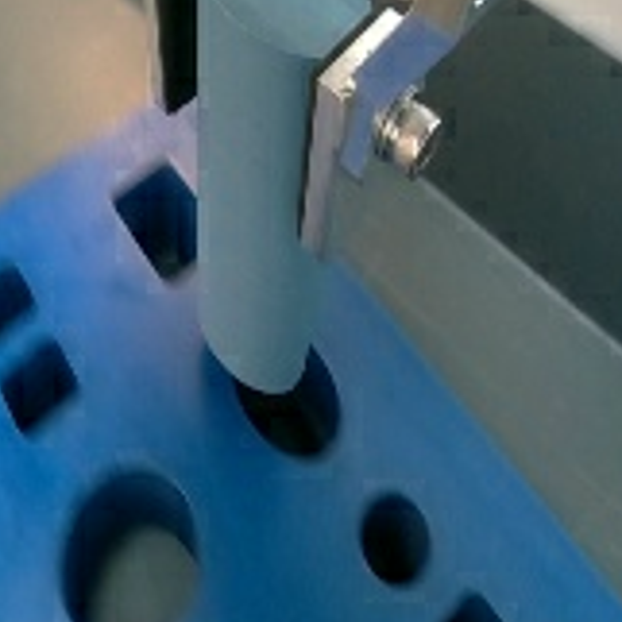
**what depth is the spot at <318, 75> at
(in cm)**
12.1

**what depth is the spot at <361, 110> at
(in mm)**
115

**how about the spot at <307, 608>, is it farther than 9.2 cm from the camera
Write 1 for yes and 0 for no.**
1

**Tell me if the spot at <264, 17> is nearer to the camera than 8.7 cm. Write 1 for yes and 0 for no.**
0

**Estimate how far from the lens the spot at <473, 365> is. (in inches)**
11.2

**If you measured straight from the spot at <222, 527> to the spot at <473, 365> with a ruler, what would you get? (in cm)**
14.2

